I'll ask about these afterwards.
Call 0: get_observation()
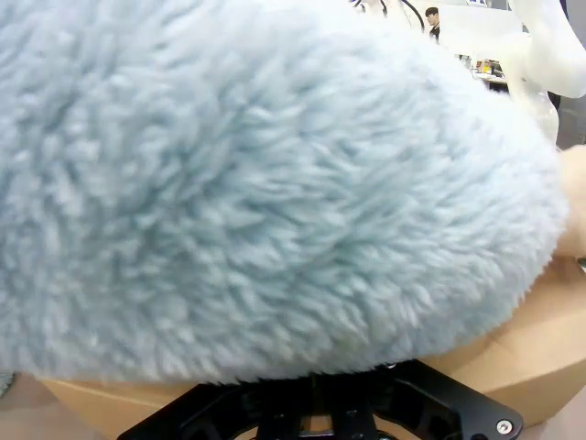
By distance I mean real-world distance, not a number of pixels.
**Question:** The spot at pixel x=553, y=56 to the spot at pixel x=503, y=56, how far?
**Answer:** Approximately 160 millimetres.

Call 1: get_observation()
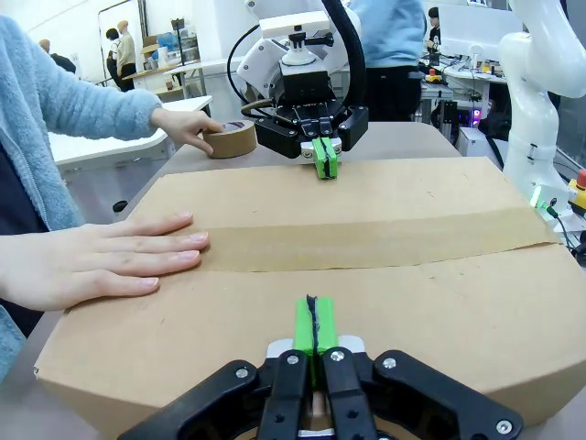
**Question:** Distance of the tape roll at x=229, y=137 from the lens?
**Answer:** Approximately 591 millimetres.

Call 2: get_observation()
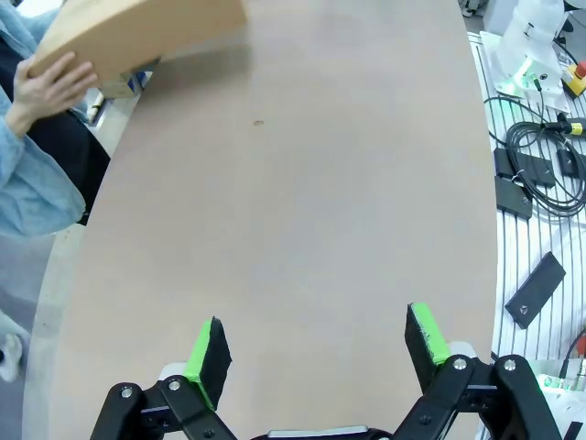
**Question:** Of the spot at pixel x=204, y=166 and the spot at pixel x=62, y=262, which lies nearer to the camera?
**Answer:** The spot at pixel x=204, y=166.

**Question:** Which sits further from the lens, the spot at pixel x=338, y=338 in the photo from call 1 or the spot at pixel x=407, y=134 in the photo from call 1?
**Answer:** The spot at pixel x=407, y=134 in the photo from call 1.

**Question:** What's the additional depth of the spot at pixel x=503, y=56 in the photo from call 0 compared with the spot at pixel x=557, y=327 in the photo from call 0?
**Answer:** Approximately 401 millimetres.

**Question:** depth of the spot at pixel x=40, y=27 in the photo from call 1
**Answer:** Approximately 3343 millimetres.

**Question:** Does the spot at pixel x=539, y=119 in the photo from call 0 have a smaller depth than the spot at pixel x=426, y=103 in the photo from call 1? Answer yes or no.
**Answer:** Yes.

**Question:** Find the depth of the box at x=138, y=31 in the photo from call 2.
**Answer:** Approximately 376 millimetres.

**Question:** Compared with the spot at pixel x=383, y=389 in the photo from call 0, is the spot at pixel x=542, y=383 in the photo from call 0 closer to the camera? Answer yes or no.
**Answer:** No.

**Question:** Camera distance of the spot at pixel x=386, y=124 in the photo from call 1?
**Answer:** Approximately 733 millimetres.

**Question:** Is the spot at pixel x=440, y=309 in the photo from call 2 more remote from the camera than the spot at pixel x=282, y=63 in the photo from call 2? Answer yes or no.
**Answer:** No.

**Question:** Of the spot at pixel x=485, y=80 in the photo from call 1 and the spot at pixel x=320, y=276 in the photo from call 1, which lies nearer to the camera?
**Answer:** The spot at pixel x=320, y=276 in the photo from call 1.

